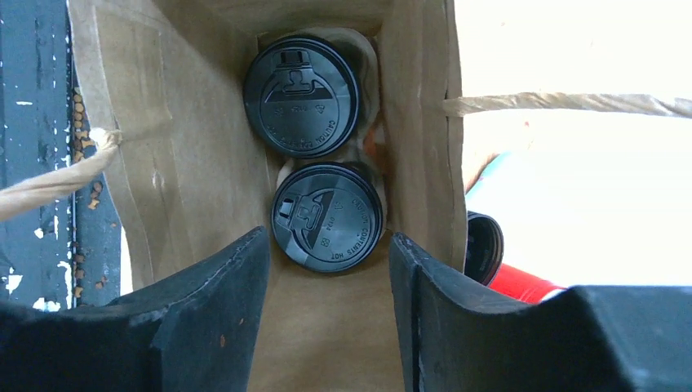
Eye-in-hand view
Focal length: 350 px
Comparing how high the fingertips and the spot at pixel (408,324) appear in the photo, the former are higher.
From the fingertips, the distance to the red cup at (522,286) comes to 36.0 centimeters.
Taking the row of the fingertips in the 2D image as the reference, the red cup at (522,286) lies below it.
